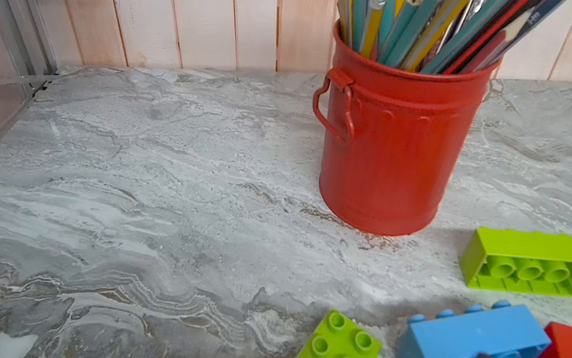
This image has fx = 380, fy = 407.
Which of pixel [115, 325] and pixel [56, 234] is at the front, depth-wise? pixel [115, 325]
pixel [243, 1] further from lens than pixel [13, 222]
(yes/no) Yes.
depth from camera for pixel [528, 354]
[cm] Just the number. 19.1
